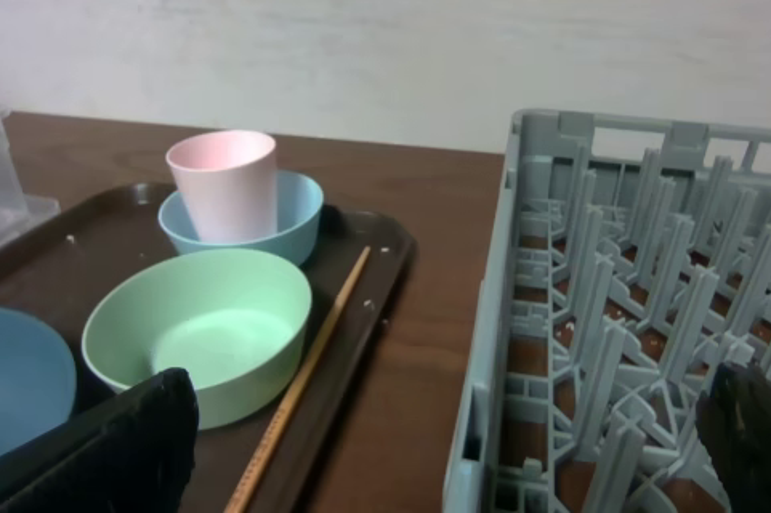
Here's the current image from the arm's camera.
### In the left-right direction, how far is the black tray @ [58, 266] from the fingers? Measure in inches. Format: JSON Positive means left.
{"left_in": 11.6}

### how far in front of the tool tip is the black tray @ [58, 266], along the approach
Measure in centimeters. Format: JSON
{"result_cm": 27.1}

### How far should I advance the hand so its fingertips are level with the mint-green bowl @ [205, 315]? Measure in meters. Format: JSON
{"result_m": 0.210}

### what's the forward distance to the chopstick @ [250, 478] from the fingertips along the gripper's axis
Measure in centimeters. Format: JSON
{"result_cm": 10.3}

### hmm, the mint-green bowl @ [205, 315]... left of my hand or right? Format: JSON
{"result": "left"}

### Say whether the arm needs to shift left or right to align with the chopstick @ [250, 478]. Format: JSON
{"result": "left"}

